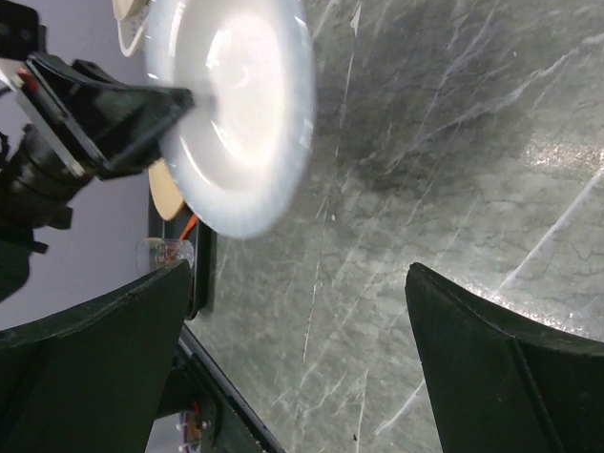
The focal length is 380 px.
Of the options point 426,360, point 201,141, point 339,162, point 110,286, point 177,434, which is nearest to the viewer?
point 426,360

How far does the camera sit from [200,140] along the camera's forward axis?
0.919 ft

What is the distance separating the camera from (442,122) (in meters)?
0.239

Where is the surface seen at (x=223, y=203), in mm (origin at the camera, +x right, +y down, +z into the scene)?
(-52, -15, 251)

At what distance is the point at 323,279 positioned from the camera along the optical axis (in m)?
0.335

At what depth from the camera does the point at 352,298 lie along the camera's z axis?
1.008 ft

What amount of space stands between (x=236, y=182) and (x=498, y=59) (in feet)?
0.573

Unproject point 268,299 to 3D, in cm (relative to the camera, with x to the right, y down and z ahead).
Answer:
(-3.6, 8.0, 41.0)

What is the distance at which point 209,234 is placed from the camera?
1.713 ft

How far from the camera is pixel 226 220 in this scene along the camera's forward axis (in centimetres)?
24.7

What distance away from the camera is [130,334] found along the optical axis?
102mm

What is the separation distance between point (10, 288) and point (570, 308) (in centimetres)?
42.3

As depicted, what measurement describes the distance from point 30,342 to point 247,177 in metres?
0.183

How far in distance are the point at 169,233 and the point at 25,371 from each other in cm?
63.2

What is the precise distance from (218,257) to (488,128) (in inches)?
14.97

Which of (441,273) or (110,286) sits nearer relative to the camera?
(441,273)

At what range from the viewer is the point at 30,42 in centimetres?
30.1

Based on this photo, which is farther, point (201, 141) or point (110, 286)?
point (110, 286)

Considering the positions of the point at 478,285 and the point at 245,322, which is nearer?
the point at 478,285

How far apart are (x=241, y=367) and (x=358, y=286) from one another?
23.7 centimetres

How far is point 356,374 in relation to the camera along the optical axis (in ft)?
0.999

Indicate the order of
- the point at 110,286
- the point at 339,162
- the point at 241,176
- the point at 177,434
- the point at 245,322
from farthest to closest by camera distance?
1. the point at 110,286
2. the point at 177,434
3. the point at 245,322
4. the point at 339,162
5. the point at 241,176

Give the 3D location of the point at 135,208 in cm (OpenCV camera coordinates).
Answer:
(-33.0, -3.6, 74.8)
